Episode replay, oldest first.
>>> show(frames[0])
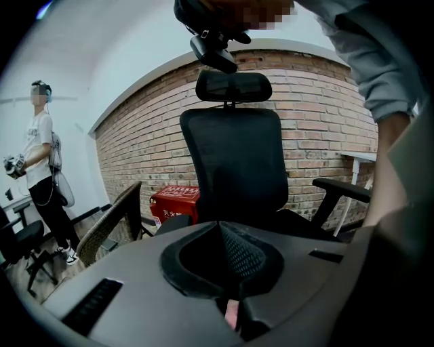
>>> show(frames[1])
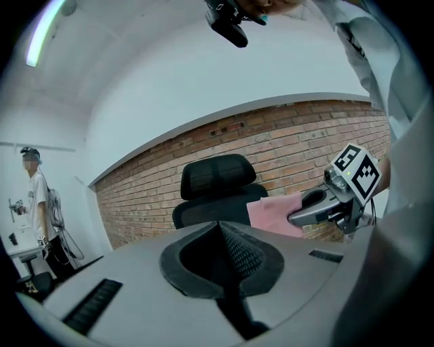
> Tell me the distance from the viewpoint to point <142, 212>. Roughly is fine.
870 millimeters
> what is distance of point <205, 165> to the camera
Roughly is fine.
502 millimeters
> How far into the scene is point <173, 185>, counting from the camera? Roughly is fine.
759 millimeters
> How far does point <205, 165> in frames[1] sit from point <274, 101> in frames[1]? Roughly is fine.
544 millimeters
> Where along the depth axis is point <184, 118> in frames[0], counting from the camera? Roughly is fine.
440 millimeters
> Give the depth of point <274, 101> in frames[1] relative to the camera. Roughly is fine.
471 millimeters
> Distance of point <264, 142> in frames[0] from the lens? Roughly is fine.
479 millimeters
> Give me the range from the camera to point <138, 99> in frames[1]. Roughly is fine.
703 millimeters
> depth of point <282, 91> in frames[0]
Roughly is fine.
465 millimeters
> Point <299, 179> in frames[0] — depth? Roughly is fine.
565 millimeters
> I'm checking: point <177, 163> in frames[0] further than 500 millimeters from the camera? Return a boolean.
true
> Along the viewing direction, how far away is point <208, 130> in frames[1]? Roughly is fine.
682 millimeters
